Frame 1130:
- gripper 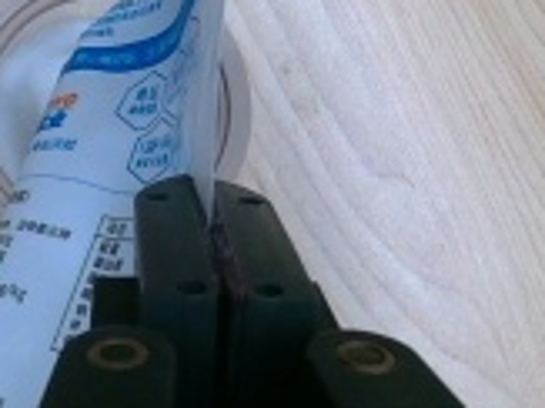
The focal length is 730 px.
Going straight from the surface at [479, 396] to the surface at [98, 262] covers 230 mm.
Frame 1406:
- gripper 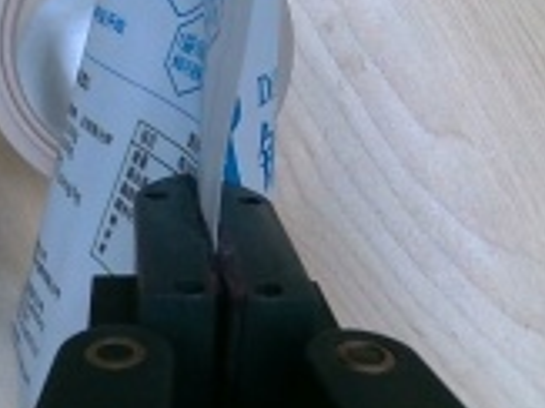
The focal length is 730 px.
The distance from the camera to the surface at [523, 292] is 297 mm.
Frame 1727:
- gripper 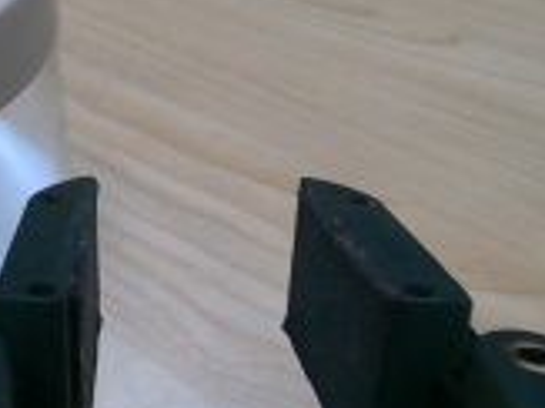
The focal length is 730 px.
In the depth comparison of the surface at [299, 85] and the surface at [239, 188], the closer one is the surface at [239, 188].
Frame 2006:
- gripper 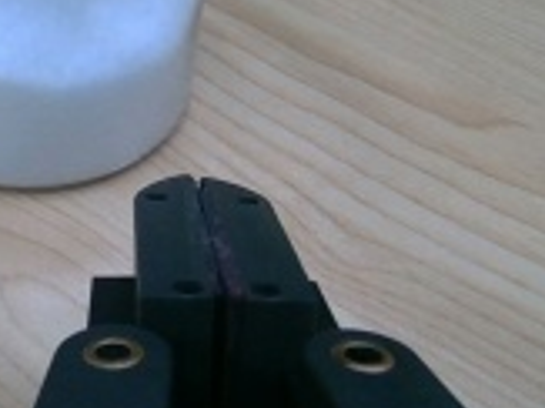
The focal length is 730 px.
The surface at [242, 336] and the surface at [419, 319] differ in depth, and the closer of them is the surface at [242, 336].
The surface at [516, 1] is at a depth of 250 mm.
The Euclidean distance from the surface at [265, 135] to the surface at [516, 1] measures 112 mm.
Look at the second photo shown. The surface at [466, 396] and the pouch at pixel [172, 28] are 214 mm apart.
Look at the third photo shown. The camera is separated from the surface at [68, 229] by 86 mm.
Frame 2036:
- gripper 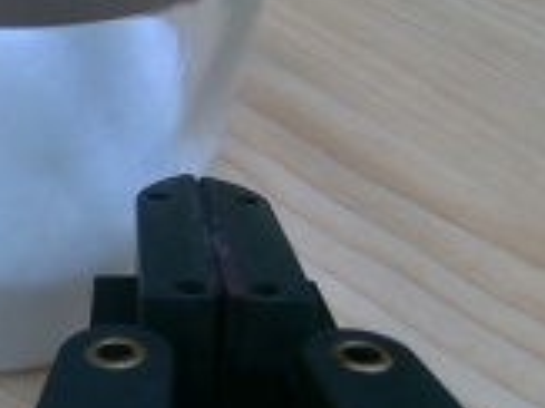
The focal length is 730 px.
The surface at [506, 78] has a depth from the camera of 216 mm.
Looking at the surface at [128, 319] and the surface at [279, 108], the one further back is the surface at [279, 108].
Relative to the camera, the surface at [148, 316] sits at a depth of 77 mm.
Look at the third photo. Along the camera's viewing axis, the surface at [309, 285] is 100 mm out.
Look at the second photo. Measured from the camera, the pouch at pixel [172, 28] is 127 mm away.
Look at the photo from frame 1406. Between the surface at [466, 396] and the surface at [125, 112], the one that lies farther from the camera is the surface at [466, 396].
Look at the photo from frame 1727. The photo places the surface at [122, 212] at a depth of 201 mm.
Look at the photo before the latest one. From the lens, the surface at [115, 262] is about 148 mm away.
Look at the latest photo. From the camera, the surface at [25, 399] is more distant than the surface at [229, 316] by 37 mm.
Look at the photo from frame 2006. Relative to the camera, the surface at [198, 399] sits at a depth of 79 mm.
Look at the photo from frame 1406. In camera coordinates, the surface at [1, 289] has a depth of 255 mm.
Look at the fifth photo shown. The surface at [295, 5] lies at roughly 215 mm from the camera.
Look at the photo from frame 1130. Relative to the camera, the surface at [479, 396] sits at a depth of 319 mm.
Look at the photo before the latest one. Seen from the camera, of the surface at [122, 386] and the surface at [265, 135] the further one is the surface at [265, 135].
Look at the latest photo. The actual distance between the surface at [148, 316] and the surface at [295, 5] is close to 156 mm.
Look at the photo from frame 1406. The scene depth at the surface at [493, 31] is 296 mm.
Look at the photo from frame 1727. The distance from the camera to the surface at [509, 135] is 244 mm.
